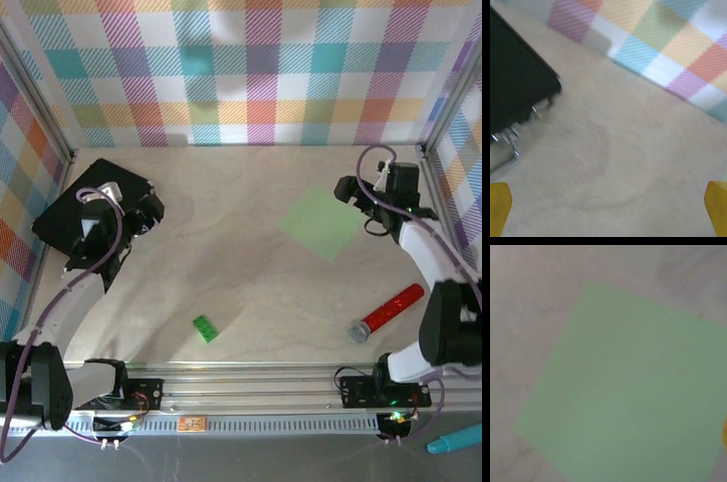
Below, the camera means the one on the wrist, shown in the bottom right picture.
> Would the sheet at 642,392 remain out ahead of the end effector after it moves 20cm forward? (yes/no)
No
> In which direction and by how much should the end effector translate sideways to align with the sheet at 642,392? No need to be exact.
Right by 5cm
